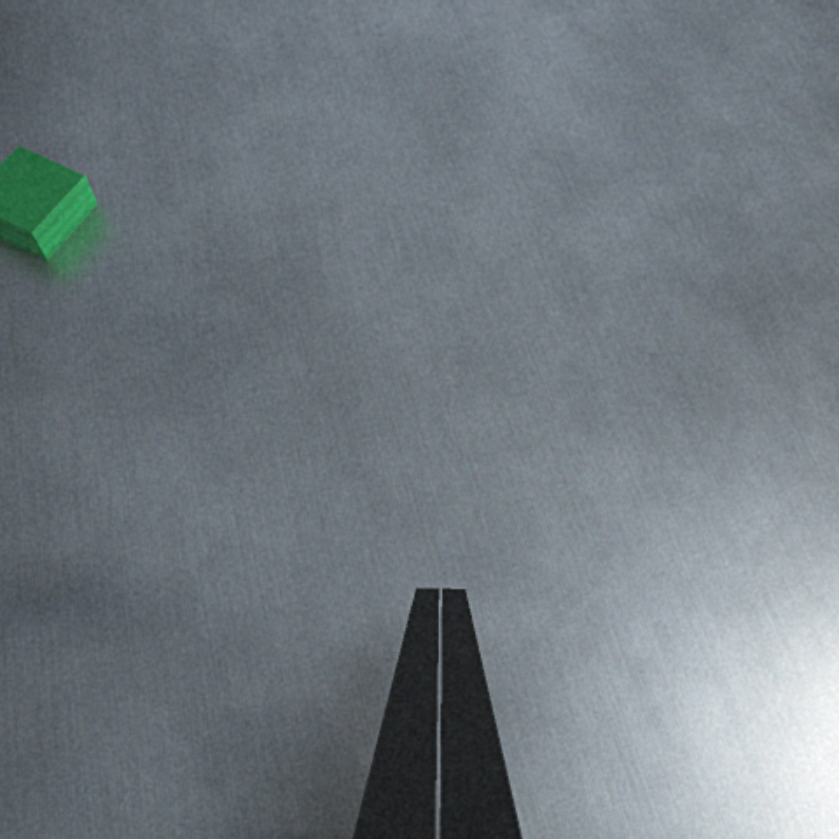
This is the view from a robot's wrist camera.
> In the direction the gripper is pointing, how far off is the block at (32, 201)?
Approx. 4.0 inches
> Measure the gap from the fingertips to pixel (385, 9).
Approx. 12.1 inches
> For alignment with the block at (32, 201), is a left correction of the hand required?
Yes
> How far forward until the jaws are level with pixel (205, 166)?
Approx. 5.7 inches
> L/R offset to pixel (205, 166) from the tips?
Left: 3.9 inches
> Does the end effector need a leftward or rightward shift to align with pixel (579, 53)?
Right
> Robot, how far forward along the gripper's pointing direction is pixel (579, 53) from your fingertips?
Approx. 9.0 inches
